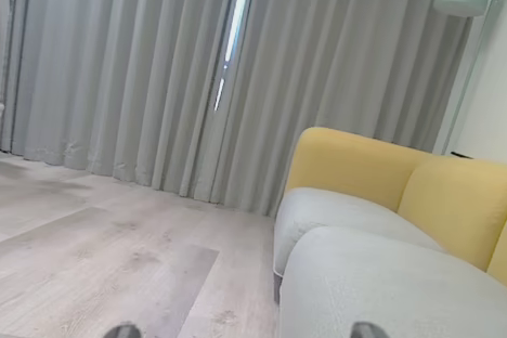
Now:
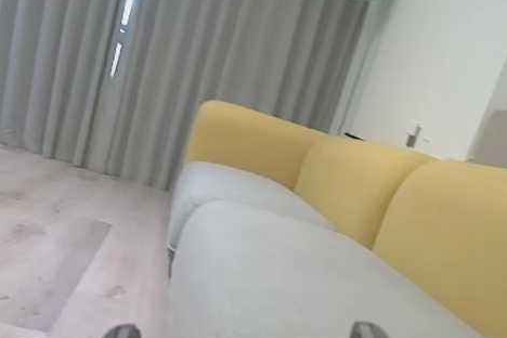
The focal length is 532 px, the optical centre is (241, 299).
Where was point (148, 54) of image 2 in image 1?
[250, 86]
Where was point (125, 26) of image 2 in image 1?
[227, 62]
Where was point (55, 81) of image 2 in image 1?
[164, 118]
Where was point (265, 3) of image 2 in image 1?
[365, 28]
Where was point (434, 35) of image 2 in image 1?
out of view
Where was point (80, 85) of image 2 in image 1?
[186, 119]
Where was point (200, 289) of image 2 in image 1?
[318, 314]
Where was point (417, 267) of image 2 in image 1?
out of view
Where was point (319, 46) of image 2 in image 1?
[420, 65]
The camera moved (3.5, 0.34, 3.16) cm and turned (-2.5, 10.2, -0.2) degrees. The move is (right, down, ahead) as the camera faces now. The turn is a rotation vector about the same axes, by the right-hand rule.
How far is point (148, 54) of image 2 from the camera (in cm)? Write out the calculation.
Same point in image 1: (250, 86)
Lens distortion: small
With the camera's turn undone = (250, 86) rotated by (2.5, -10.2, 0.2) degrees = (155, 55)
Parallax in x = 155 − 148 = 7 px, too small to triangulate
Estimated depth ≈ 332.8 cm
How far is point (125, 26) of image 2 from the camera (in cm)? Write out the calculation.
Same point in image 1: (227, 62)
Lens distortion: small
With the camera's turn undone = (227, 62) rotated by (2.5, -10.2, 0.2) degrees = (130, 28)
Parallax in x = 130 − 125 = 5 px, too small to triangulate
Estimated depth ≈ 327.3 cm
